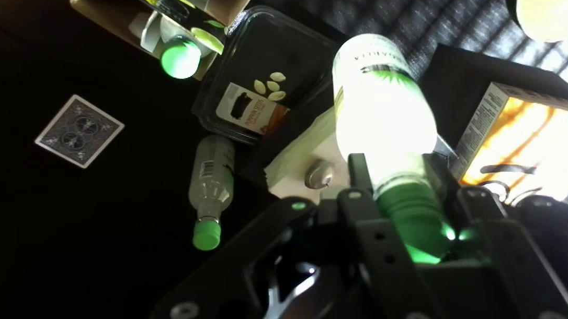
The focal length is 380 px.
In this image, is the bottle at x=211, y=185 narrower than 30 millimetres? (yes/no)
No
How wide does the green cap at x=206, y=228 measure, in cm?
About 2.5 centimetres
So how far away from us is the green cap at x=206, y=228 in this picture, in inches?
About 15.2 inches
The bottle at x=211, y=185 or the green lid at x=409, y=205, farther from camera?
The bottle
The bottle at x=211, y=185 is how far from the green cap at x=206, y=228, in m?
About 0.064 metres
